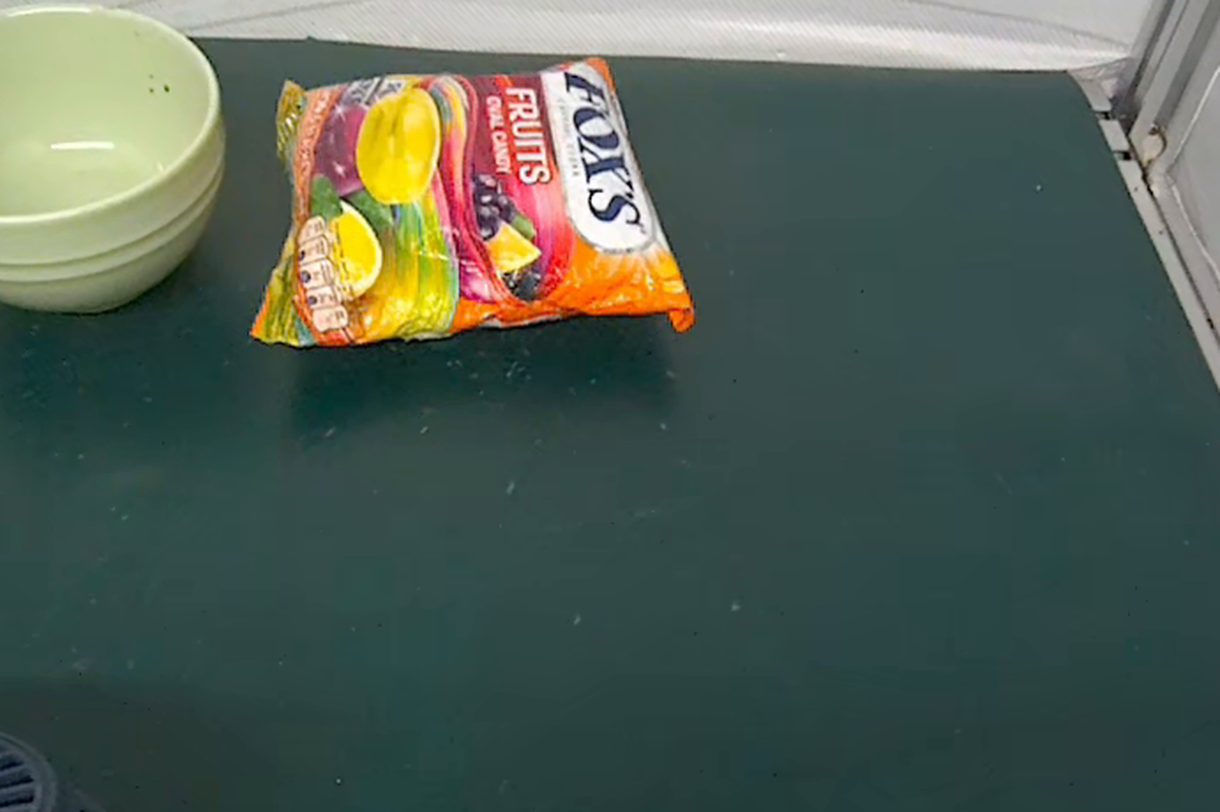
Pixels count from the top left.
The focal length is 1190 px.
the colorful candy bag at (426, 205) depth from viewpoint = 43.1 centimetres.
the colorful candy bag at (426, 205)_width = 12.9 centimetres.
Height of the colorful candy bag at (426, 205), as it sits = 5.2 centimetres.
